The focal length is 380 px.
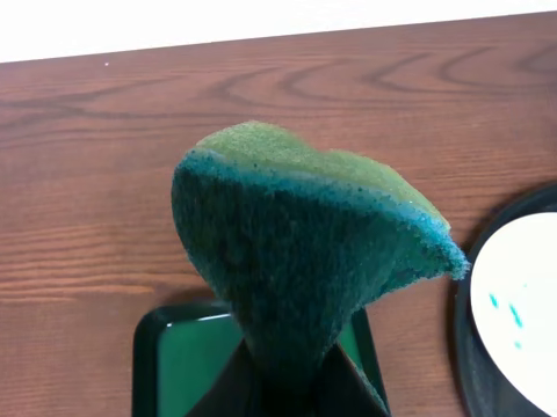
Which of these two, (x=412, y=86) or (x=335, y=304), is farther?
(x=412, y=86)

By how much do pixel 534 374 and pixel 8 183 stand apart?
1.858ft

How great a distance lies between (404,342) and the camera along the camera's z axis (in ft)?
1.08

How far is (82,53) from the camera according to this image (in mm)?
543

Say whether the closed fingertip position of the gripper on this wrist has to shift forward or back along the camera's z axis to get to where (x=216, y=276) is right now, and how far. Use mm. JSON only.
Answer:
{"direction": "back", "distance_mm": 19}

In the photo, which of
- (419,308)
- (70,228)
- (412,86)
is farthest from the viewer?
(412,86)

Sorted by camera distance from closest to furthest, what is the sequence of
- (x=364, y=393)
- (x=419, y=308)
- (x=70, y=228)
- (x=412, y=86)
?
(x=364, y=393)
(x=419, y=308)
(x=70, y=228)
(x=412, y=86)

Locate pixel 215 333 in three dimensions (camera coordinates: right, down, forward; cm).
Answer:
(-5.7, 11.3, 34.1)

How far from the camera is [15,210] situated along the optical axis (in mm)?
419

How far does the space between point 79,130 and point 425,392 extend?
47.6 cm

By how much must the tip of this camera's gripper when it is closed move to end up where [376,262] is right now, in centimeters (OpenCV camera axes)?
(1.8, -2.3, -2.3)

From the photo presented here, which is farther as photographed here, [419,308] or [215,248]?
[419,308]

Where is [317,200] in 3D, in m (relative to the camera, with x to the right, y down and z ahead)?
(0.007, -0.001, 0.067)

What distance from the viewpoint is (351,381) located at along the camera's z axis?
0.209 feet

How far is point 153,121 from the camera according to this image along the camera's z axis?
1.556 feet

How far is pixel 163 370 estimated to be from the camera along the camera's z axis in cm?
32.8

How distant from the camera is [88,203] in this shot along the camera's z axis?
419mm

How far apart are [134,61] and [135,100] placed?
7.6 cm

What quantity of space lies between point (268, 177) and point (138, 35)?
55.2 centimetres

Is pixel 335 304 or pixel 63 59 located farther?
pixel 63 59

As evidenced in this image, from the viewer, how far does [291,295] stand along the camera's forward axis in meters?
0.07

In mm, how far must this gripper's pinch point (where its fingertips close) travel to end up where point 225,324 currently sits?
264

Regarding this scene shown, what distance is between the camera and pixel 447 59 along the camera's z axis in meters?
0.51

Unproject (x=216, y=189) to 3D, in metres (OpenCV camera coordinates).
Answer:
(-0.011, -0.004, 0.070)

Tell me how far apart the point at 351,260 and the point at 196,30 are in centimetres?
54.3

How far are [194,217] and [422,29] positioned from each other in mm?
578

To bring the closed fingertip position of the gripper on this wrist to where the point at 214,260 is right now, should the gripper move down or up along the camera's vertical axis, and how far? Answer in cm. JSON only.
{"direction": "up", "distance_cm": 2.4}
